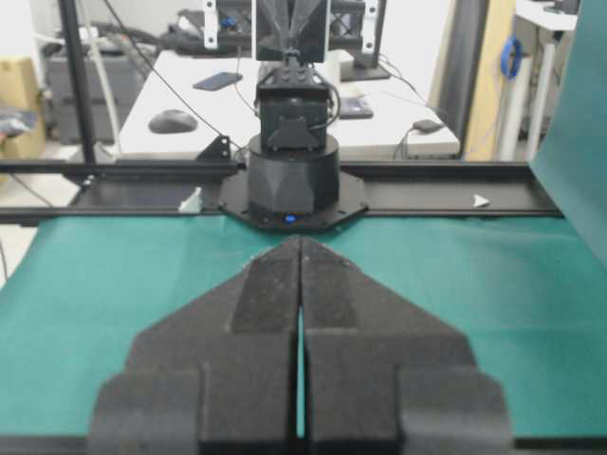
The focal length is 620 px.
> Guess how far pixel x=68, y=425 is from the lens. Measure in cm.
49.4 centimeters
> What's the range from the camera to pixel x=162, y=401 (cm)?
7.9 centimeters
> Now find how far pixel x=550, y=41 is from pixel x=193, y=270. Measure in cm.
218.3 centimeters
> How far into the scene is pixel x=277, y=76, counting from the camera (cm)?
74.0 centimeters
